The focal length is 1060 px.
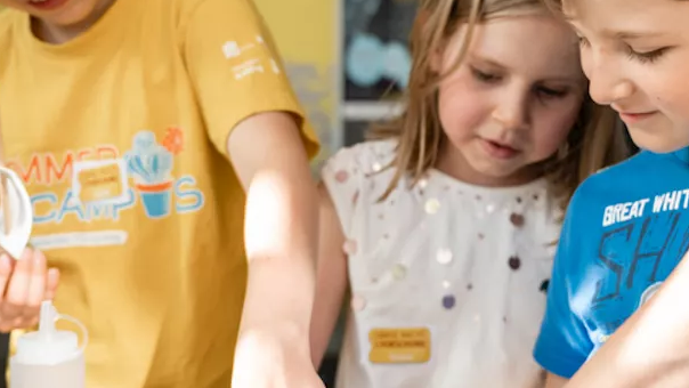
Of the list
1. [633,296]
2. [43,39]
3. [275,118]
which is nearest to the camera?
[633,296]

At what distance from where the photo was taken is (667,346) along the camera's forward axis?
0.56 metres

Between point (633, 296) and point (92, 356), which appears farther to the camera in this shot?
point (92, 356)

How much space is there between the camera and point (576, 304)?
1.00 m

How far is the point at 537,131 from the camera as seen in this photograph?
46.9 inches

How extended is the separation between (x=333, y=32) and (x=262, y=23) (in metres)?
2.18

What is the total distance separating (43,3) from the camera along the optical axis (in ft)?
4.19

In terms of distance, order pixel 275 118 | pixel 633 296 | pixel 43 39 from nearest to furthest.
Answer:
pixel 633 296
pixel 275 118
pixel 43 39

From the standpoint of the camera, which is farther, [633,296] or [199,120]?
[199,120]

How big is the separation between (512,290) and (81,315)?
527 millimetres

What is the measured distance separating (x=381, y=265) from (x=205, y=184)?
240 millimetres

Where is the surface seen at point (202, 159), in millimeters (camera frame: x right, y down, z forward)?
(-173, -44, 1327)

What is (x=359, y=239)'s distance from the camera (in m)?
1.35

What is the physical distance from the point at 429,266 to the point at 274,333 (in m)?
0.45

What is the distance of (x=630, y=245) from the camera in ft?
3.14

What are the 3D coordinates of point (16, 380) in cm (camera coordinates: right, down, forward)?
(-27, 16, 93)

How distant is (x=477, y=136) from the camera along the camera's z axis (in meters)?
1.23

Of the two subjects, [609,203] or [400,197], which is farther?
[400,197]

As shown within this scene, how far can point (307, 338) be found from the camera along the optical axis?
92 centimetres

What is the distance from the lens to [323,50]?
3552mm

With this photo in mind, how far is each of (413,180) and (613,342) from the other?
78 centimetres

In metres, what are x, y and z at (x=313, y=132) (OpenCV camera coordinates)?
(-0.04, -0.08, 1.31)

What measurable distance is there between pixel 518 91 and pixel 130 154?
0.49 meters
